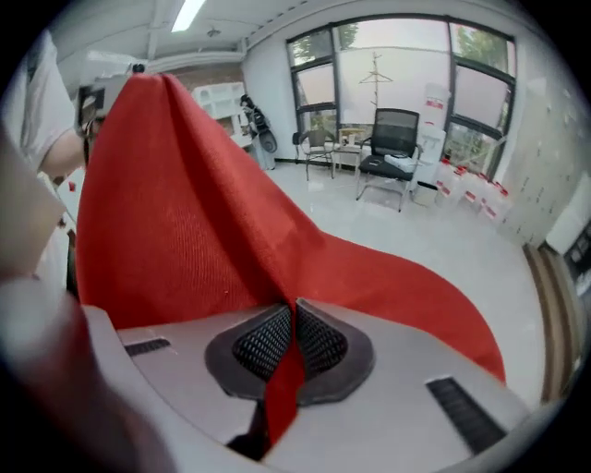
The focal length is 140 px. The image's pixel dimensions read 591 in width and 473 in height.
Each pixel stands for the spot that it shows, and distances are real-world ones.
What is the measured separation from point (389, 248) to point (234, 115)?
3.563 metres

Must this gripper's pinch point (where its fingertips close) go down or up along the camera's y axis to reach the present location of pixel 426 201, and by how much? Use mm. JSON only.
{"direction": "up", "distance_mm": 429}

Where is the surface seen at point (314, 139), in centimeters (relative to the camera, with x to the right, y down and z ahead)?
(24.6, -145.8, 188.4)

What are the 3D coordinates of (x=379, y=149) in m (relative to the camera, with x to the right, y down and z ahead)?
(0.859, -0.917, 1.226)

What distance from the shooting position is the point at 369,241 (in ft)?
3.472

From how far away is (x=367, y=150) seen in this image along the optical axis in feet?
5.696

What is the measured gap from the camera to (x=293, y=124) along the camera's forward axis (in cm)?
238.5

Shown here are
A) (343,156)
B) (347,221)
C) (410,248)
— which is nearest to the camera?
(410,248)

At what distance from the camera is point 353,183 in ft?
5.813

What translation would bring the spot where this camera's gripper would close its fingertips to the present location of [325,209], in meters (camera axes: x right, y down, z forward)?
(0.292, -0.326, 1.325)

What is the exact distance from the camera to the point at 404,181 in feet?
5.424

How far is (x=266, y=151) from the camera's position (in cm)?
240.1

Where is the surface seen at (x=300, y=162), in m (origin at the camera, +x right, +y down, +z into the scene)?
(0.046, -1.506, 2.677)

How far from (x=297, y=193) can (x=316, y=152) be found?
0.691m

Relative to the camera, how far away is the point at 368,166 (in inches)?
42.63

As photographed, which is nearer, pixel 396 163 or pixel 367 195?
pixel 396 163

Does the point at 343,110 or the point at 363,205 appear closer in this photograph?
the point at 363,205

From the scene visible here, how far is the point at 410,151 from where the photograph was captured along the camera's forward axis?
3.377 ft

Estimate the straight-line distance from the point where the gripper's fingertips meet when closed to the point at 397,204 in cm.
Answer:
169.2

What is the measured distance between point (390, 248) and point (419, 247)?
273 mm

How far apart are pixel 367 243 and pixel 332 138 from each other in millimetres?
1637

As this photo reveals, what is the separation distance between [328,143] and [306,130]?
757 millimetres

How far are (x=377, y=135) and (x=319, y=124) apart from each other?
1.526 meters

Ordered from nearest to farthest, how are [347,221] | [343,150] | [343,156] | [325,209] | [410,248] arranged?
[410,248]
[347,221]
[325,209]
[343,150]
[343,156]

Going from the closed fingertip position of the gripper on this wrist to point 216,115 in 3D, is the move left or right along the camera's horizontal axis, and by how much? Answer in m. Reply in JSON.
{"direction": "left", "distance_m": 1.655}

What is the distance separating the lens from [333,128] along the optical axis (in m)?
2.110
